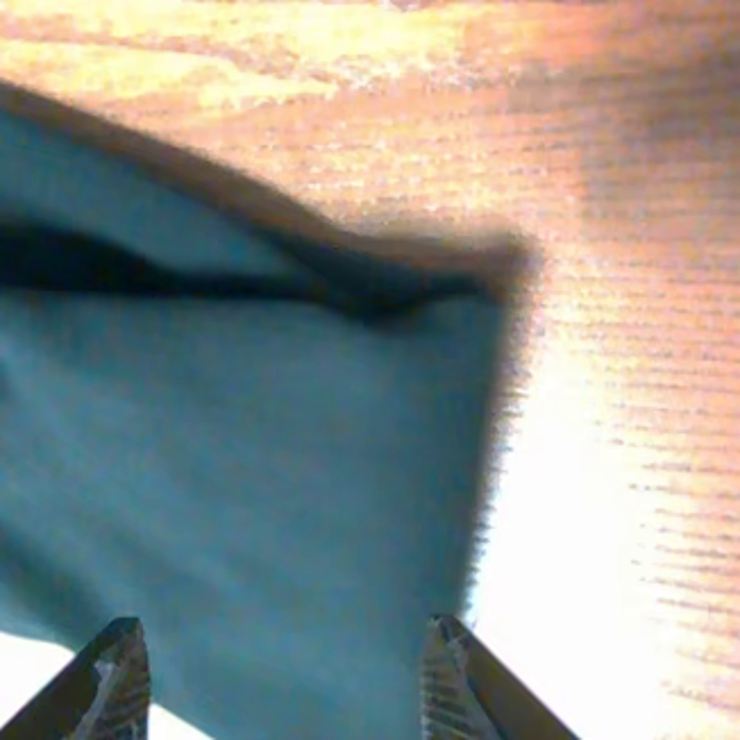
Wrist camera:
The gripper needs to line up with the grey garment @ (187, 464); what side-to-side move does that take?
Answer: Probably 31 millimeters to the left.
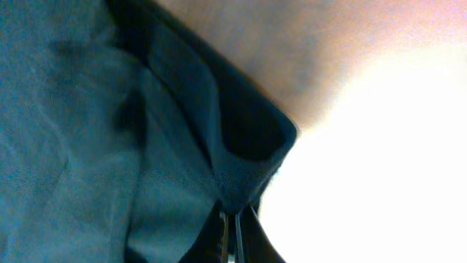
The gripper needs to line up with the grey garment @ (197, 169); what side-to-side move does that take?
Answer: Probably 18 millimeters to the left.
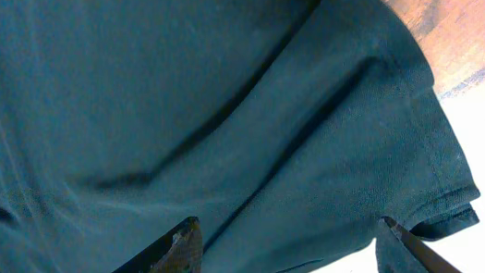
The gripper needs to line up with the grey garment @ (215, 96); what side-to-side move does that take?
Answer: Probably 53 millimeters to the left.
